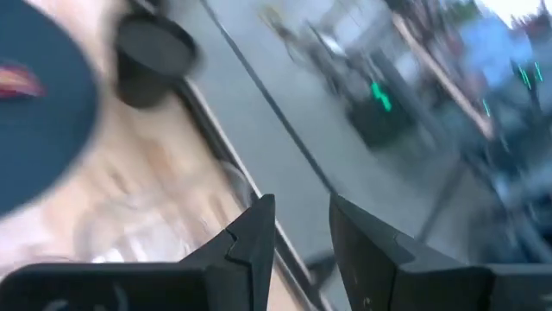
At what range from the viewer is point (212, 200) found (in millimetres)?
405

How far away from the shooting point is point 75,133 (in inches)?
13.31

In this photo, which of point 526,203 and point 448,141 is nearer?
point 448,141

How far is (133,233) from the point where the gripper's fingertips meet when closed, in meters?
0.284

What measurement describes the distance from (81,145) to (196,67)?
17.5 cm

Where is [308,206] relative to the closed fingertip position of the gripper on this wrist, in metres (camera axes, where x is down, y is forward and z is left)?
(0.292, 1.667, -0.184)

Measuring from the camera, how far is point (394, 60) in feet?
8.855

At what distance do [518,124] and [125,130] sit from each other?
3423mm

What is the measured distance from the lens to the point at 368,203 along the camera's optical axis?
218.6cm

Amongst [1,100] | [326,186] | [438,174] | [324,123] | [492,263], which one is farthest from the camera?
[438,174]

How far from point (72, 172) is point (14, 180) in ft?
0.159

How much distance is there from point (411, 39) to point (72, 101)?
2871mm

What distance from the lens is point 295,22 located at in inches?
123.69

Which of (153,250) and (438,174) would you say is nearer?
(153,250)

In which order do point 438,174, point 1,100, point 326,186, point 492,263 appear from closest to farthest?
point 1,100 → point 326,186 → point 492,263 → point 438,174

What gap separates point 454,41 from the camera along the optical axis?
100.37 inches

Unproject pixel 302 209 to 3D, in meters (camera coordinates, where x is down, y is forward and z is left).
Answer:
(0.319, 1.735, -0.153)

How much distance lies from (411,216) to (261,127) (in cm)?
158.8

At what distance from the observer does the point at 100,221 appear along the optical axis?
0.308 m

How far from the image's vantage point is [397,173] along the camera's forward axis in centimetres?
275.5

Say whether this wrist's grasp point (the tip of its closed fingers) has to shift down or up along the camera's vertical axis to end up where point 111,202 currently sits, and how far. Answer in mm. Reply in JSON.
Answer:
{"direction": "down", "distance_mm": 34}

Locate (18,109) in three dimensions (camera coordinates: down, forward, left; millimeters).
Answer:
(-55, 315, 294)

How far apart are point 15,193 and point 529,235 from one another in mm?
3364

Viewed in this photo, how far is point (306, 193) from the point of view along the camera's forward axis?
1834mm

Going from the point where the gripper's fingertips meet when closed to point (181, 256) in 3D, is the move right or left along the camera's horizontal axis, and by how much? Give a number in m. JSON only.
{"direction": "left", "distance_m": 0.127}

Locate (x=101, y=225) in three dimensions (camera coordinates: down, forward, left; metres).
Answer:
(0.075, 0.306, 0.194)

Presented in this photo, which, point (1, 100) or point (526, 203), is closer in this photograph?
point (1, 100)
